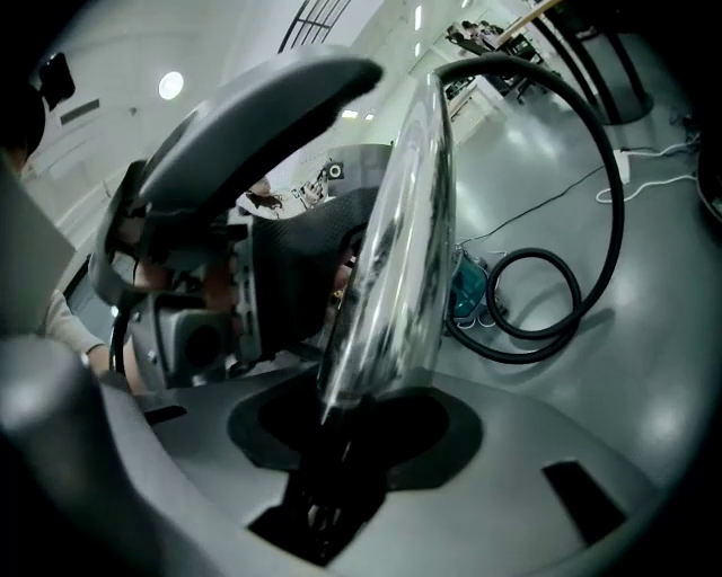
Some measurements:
So how far away from us is point (271, 178) in this picture? (in inches) Round it. Say it as you would aloud.
One hundred thirty-four inches
Measure how much further back point (315, 143) is relative to point (490, 170). (in inches) Round it. Say it as you would aloud.
Eighty-five inches
Which is closer: point (495, 225), point (460, 239)?
Point (495, 225)
Taking 71 inches as the threshold, is point (492, 234) beyond it from the camera? Answer yes or no.
No
please estimate depth for point (485, 258)
(in inches) Round it. Say it as you would aloud.
Thirty-five inches
Using depth, how far is point (460, 239) from point (271, 178)? (in inches) Round it. Say it as you would aloud.
One hundred sixty-two inches
